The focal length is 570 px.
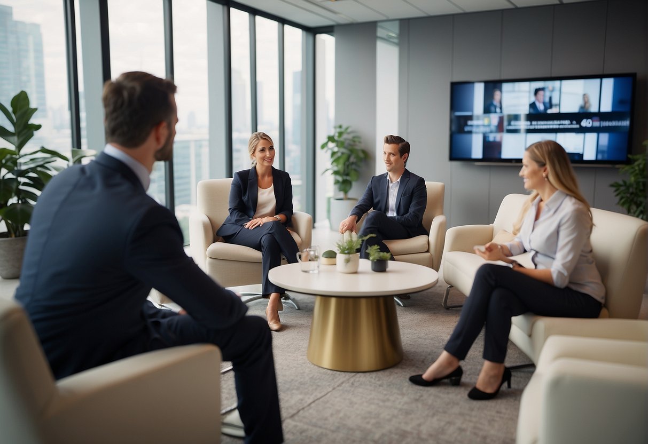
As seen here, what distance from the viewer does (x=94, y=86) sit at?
15.8 ft

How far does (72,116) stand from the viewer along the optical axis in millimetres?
4637

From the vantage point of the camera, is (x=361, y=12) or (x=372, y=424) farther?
(x=361, y=12)

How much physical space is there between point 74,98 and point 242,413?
3587mm

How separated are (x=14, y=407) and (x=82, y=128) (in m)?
3.92

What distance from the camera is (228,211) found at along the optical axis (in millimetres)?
4219

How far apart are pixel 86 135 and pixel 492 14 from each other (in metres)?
4.35

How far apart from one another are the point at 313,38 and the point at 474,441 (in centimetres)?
628

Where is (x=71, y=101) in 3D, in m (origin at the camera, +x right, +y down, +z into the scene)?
(-2.05, -0.98, 4.62)

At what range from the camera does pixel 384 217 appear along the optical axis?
4199 millimetres

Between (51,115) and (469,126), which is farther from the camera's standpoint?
(469,126)

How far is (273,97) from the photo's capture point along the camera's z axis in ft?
23.1

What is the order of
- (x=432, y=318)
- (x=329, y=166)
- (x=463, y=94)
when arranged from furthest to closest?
(x=329, y=166), (x=463, y=94), (x=432, y=318)

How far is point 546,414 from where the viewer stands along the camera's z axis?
1525 millimetres

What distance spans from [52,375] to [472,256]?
9.28ft

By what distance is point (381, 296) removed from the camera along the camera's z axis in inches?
111

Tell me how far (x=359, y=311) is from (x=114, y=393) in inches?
61.7

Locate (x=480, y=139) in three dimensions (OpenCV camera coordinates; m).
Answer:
(1.75, -0.93, 6.36)

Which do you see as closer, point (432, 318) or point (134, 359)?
point (134, 359)

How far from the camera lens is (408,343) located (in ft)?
10.6

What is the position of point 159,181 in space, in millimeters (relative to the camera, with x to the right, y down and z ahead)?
(-1617, -398, 5609)

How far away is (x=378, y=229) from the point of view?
4176 millimetres

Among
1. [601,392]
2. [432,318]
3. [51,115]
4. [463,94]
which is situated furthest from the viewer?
[463,94]
